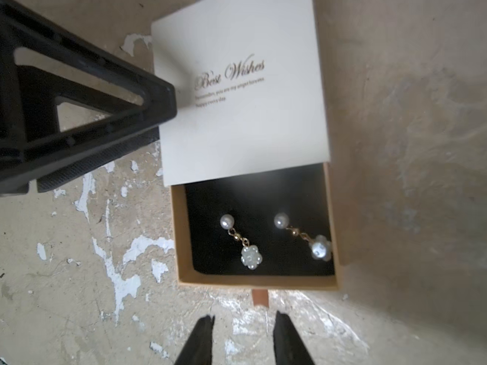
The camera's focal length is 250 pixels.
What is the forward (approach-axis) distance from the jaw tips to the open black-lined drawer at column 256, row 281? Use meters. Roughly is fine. 0.03 m.
